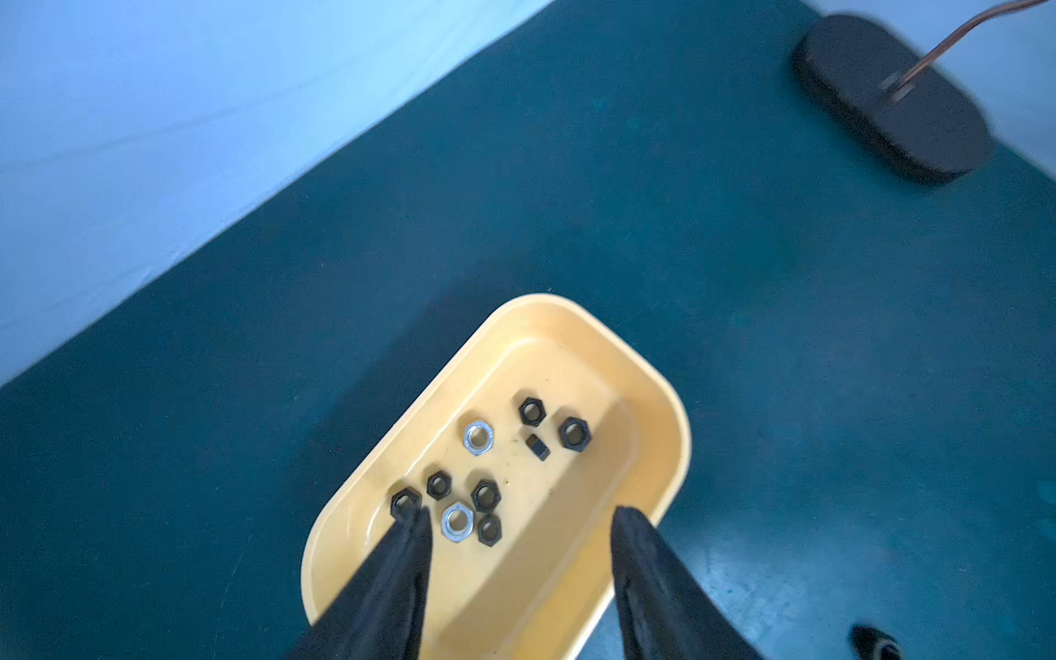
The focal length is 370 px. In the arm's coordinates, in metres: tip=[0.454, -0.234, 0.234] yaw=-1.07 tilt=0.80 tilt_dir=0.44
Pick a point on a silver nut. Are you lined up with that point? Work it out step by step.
Silver nut: at (456, 521)
Where the gripper would land, going straight down: (507, 478)
Error right in the image ≈ -0.038 m
Error up in the image ≈ -0.028 m
Image right, in the arm's axes = (cos(yaw), sin(yaw)) = (cos(-1.07), sin(-1.07)) = (0.480, -0.877)
Image up, in the arm's axes = (-sin(yaw), cos(yaw)) = (0.877, 0.480)
Move = error right * image right + error up * image up = -0.038 * (0.480, -0.877) + (-0.028) * (0.877, 0.480) = (-0.043, 0.020) m
Target = tip + move = (0.454, -0.234) + (-0.043, 0.020) = (0.411, -0.214) m
Distance to move = sqrt((-0.043)^2 + 0.020^2) = 0.047 m
Lined up (within 0.02 m)? 0.047 >= 0.02, so no
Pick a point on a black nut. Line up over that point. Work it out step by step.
Black nut: at (573, 429)
Where the gripper would land, going straight down: (507, 478)
Error right in the image ≈ 0.054 m
Error up in the image ≈ 0.034 m
Image right, in the arm's axes = (cos(yaw), sin(yaw)) = (cos(-1.07), sin(-1.07)) = (0.480, -0.877)
Image up, in the arm's axes = (-sin(yaw), cos(yaw)) = (0.877, 0.480)
Move = error right * image right + error up * image up = 0.054 * (0.480, -0.877) + 0.034 * (0.877, 0.480) = (0.056, -0.031) m
Target = tip + move = (0.454, -0.234) + (0.056, -0.031) = (0.510, -0.265) m
Distance to move = sqrt(0.056^2 + (-0.031)^2) = 0.064 m
Lined up already (within 0.02 m)? 0.064 >= 0.02, so no
